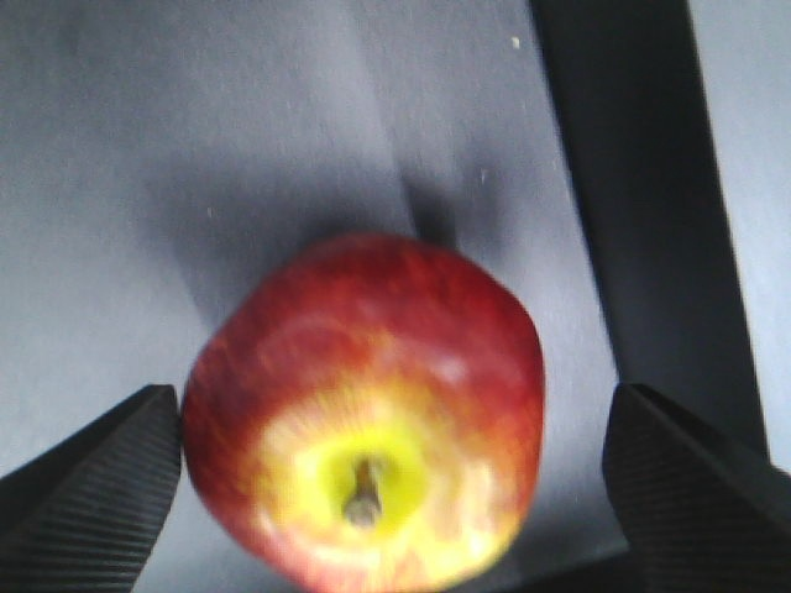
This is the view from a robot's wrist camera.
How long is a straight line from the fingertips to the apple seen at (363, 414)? 0.7 inches
